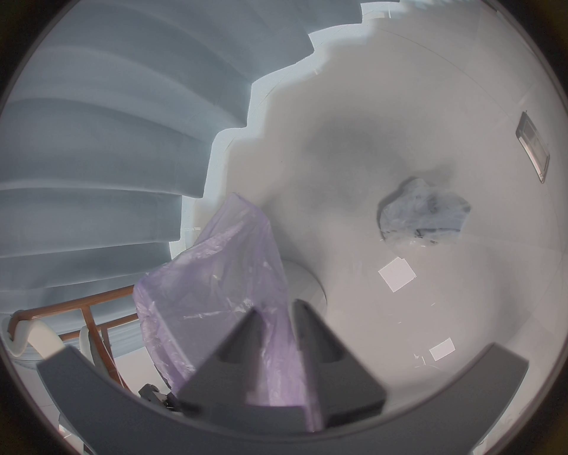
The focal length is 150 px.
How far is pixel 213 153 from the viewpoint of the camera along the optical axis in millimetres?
385

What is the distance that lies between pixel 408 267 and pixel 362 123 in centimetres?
24.4

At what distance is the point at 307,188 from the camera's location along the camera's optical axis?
0.890 ft

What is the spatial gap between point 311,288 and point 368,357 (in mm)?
192

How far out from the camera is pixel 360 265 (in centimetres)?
23.2

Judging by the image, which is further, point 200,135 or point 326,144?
point 200,135

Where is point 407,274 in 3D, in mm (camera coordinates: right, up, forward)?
(194, -70, 193)

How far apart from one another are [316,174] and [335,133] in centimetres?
8.1

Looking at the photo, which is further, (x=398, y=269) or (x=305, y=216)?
(x=305, y=216)

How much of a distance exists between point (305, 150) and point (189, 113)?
0.249m

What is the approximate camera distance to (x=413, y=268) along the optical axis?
0.188 metres

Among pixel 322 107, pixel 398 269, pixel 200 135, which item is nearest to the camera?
pixel 398 269

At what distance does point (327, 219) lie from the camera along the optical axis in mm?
258

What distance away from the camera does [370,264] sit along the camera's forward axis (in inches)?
8.81

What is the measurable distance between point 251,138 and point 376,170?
0.912 feet

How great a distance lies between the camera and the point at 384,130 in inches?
7.64

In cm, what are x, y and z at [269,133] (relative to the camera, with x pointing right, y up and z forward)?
(-3.0, 20.8, 30.4)

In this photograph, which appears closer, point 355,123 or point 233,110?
point 355,123

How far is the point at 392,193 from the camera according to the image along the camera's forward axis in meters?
0.201

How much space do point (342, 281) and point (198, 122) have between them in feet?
1.439

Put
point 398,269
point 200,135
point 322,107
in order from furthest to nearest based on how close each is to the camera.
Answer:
point 200,135, point 322,107, point 398,269

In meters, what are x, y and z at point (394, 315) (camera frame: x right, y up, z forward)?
(0.188, -0.146, 0.201)

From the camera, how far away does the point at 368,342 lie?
0.222 metres
